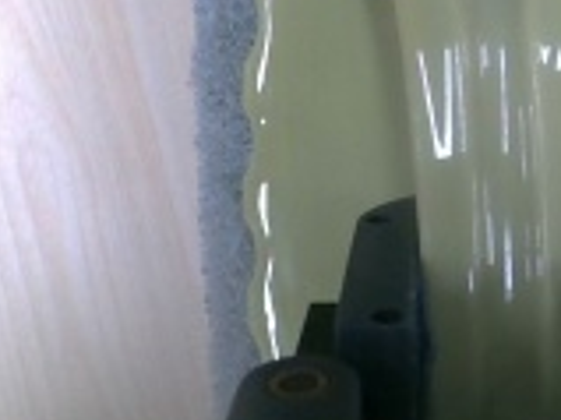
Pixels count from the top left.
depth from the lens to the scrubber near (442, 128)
~8.7 cm
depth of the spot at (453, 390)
~8.6 cm
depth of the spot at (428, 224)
~8.7 cm
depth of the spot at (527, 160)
~8.4 cm
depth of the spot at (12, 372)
~23.6 cm
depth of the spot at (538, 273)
~8.3 cm
